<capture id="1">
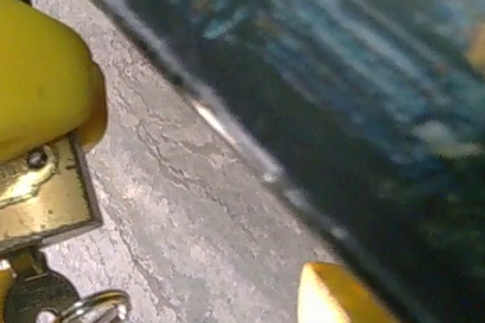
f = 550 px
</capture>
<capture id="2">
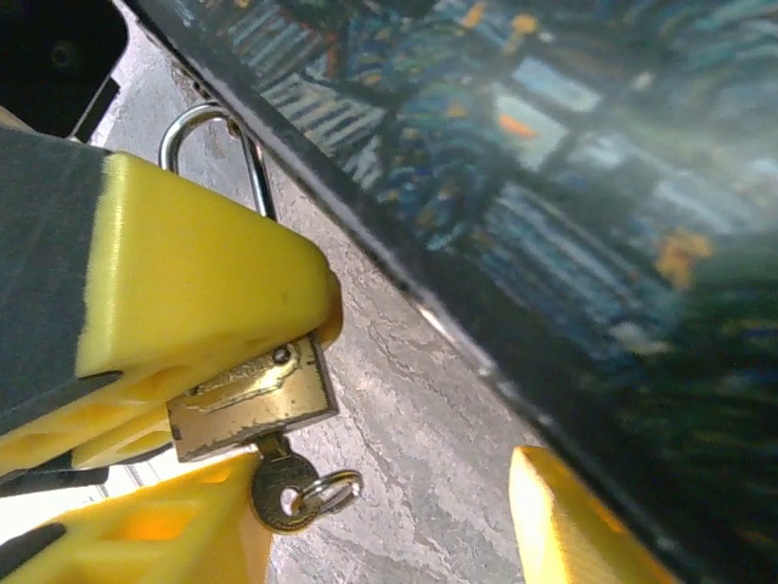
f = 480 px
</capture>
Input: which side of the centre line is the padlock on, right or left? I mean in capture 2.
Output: Left
